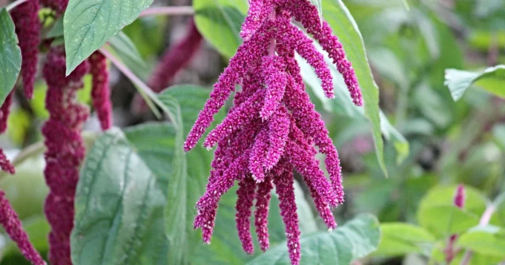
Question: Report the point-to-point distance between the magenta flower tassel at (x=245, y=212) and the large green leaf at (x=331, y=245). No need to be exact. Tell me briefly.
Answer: Just about 5 inches.

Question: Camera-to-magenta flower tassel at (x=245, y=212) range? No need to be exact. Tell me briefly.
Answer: It's roughly 24 inches from the lens.

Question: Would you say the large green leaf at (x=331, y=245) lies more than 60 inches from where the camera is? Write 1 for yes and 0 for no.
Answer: 0

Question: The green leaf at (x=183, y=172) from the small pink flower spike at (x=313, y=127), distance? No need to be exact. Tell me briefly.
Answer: That's roughly 6 inches.

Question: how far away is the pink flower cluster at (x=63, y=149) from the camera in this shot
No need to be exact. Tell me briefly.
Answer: 29 inches or so.

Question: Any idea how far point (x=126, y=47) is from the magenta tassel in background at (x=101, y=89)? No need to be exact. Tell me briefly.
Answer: 2 inches or so.

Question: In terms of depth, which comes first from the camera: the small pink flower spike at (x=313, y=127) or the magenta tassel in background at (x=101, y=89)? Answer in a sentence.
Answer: The small pink flower spike is closer to the camera.

